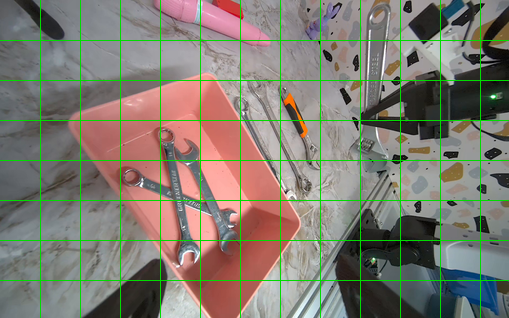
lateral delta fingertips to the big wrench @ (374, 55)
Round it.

I need to move sideways to line up with the big wrench @ (374, 55), and the move is 7 inches to the right.

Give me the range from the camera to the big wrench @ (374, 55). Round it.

In camera coordinates, the big wrench @ (374, 55) has a depth of 10 inches.

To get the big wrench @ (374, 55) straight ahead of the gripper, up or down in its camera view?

In the camera picture, the vertical way to aim at the big wrench @ (374, 55) is up.

